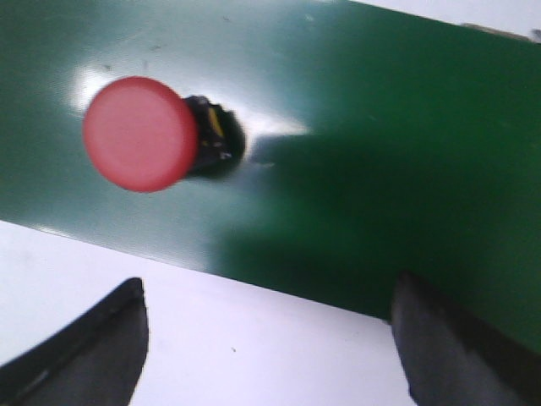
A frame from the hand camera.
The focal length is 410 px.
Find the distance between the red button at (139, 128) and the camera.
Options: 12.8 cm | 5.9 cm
12.8 cm
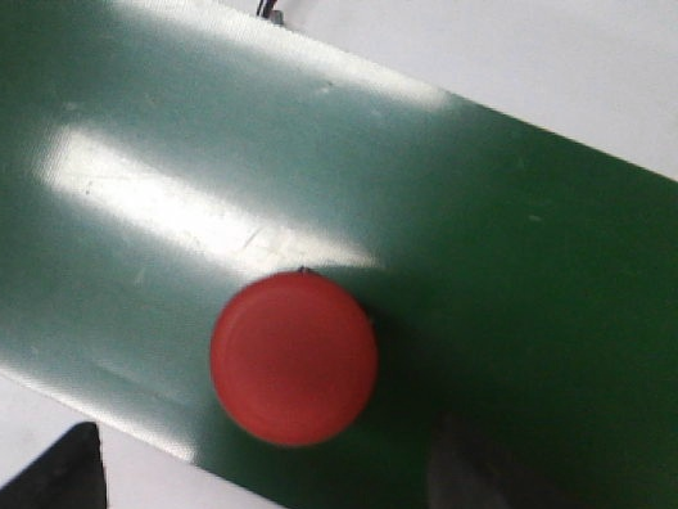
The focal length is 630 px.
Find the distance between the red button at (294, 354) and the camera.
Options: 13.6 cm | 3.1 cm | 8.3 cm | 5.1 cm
13.6 cm
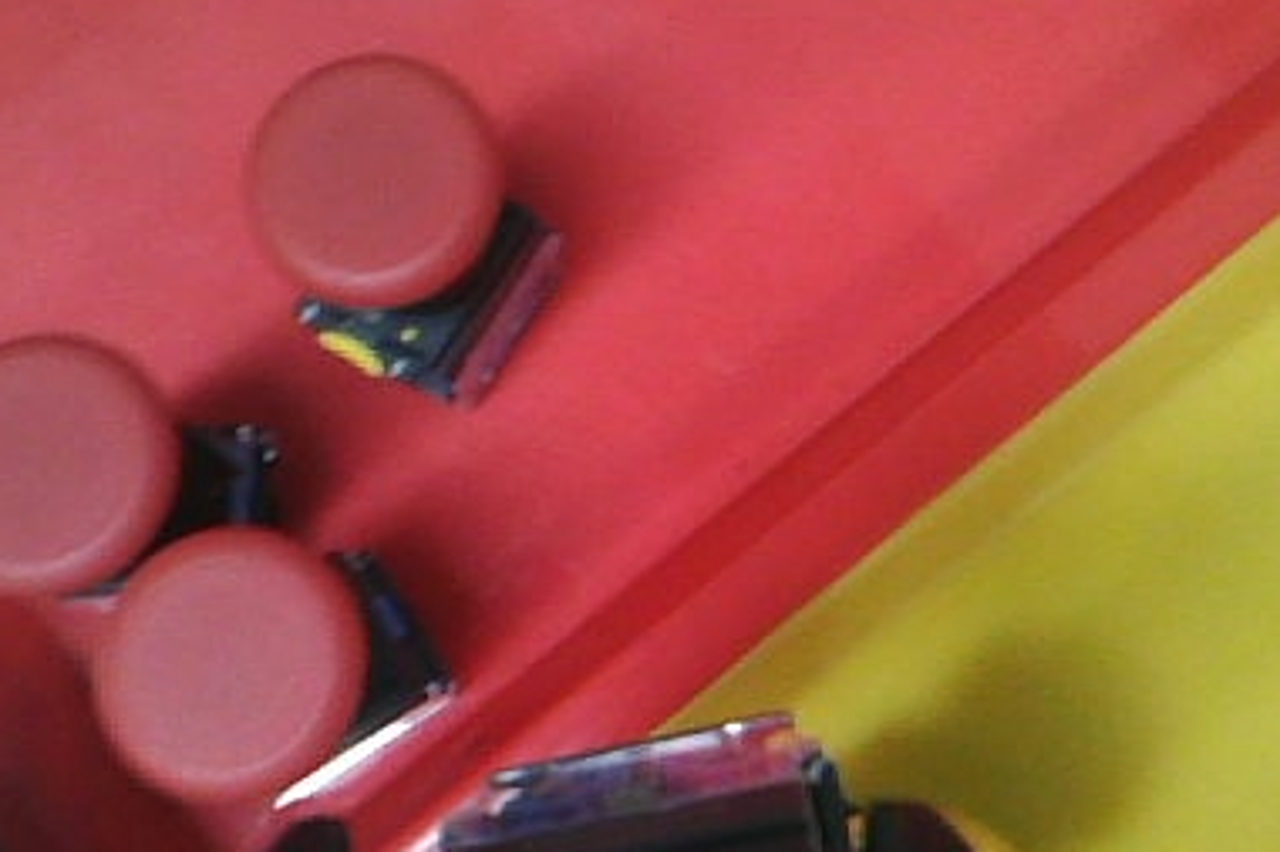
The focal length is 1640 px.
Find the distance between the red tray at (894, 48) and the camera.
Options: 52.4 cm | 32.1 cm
32.1 cm
